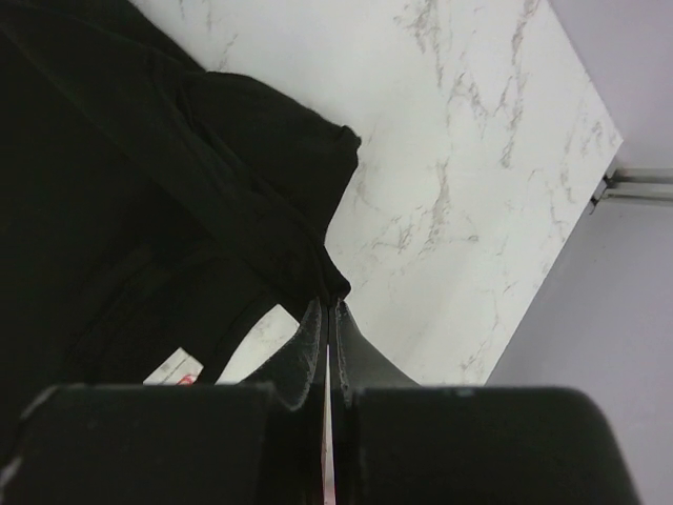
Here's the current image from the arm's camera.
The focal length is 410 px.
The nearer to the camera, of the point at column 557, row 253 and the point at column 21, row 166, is the point at column 21, row 166.
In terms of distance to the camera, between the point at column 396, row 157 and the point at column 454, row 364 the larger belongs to the point at column 454, row 364.
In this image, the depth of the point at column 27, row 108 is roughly 196 mm.
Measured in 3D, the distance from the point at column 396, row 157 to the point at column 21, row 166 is 225 mm.
